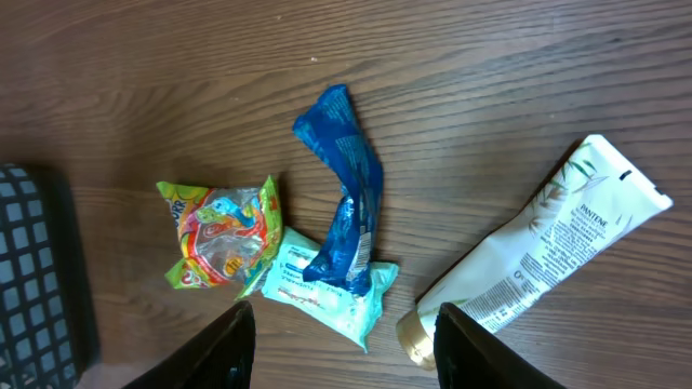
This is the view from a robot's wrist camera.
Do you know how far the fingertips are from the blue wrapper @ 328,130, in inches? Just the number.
8.5

